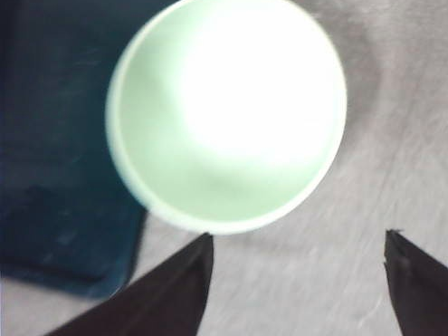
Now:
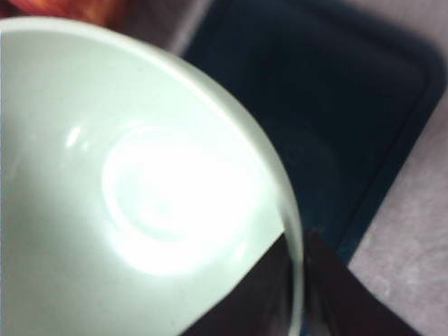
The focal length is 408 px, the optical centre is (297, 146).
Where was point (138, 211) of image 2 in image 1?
out of view
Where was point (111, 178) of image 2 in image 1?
out of view
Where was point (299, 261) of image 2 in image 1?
on the gripper
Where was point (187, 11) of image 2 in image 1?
out of view
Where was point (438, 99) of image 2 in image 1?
out of view
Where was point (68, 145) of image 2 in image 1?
out of view
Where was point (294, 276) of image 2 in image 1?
on the gripper
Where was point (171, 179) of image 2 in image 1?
out of view
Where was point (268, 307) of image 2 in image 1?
on the gripper
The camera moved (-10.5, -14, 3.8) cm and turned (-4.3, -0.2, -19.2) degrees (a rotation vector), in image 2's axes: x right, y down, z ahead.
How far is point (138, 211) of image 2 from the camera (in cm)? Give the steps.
In image 1: out of view, so can't triangulate
Depth by eye ≈ 16.1 cm
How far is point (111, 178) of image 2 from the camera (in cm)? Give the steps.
In image 1: out of view, so can't triangulate
Depth by eye ≈ 15.8 cm
